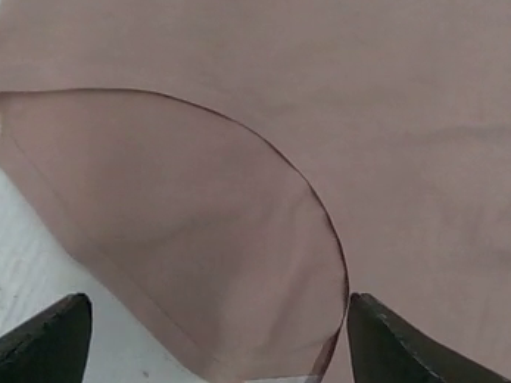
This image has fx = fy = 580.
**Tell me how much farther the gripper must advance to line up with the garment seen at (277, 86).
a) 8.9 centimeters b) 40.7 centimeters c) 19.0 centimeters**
a

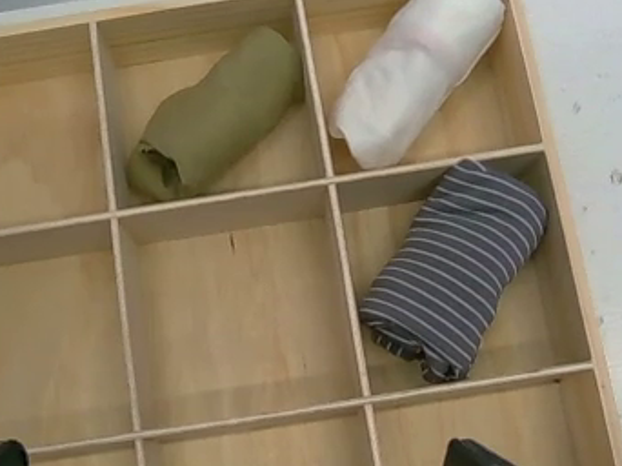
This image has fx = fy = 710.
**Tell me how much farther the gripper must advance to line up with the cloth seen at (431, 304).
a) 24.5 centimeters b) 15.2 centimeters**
b

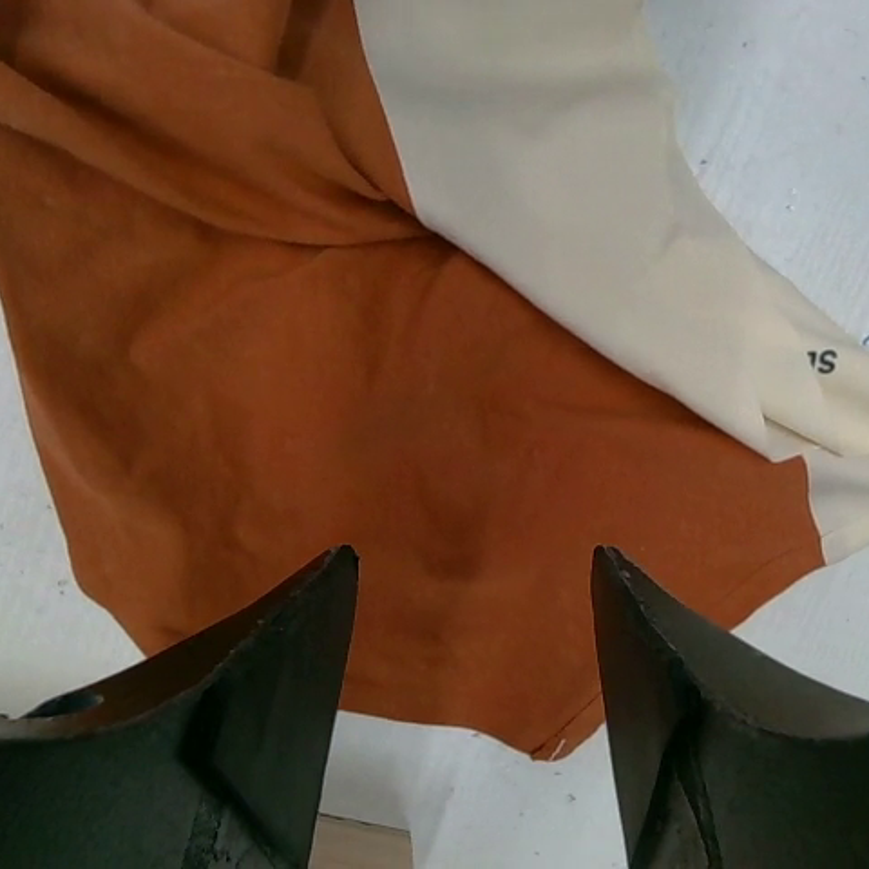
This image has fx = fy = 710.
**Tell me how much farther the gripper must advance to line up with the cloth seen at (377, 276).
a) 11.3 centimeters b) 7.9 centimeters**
b

